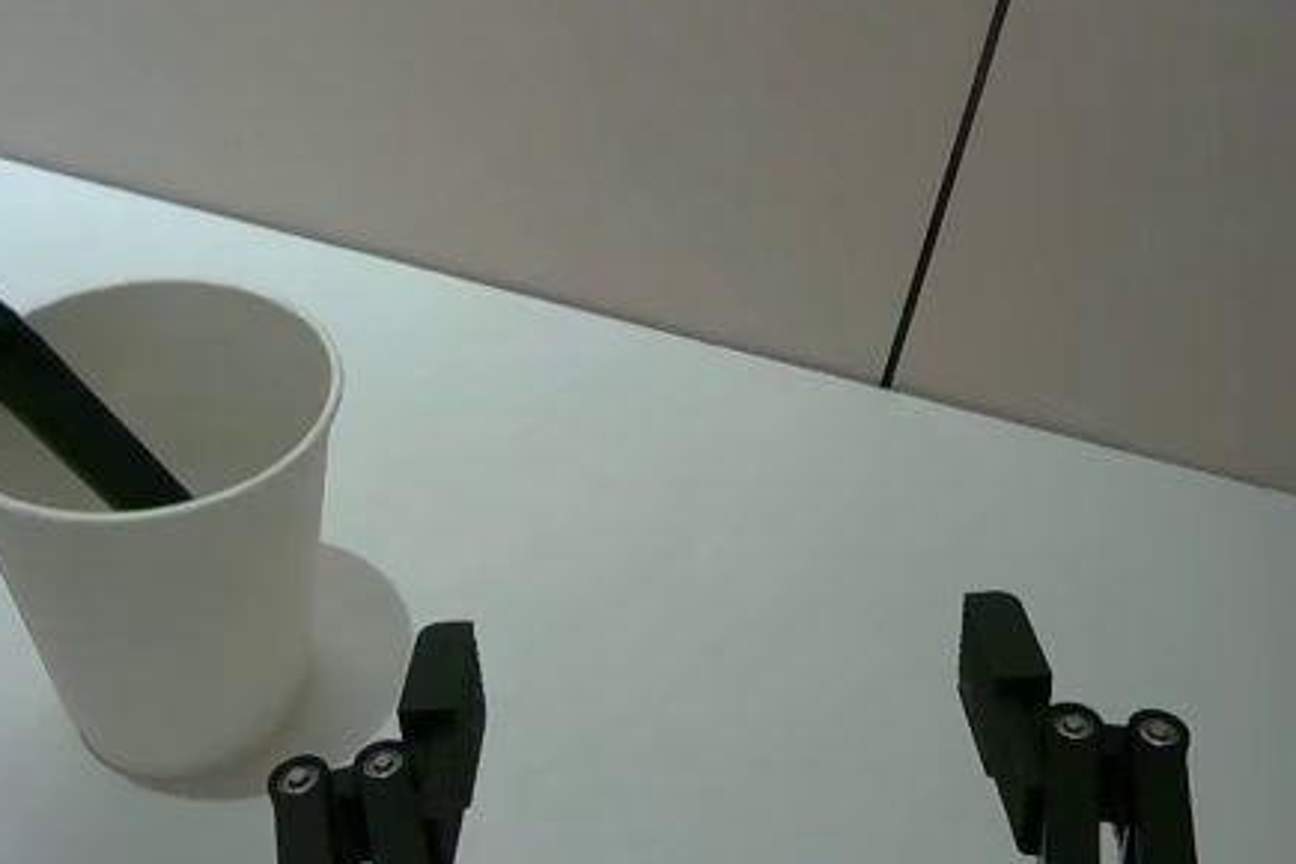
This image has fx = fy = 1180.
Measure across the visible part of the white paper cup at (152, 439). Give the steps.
Physical size ≈ 12.6 cm
Opposite edges: (77, 295), (291, 704)
Size in the image = sqrt((291 - 77)^2 + (704 - 295)^2) = 462 px
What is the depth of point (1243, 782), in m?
0.374
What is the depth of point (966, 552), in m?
0.435
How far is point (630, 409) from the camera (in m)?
0.473
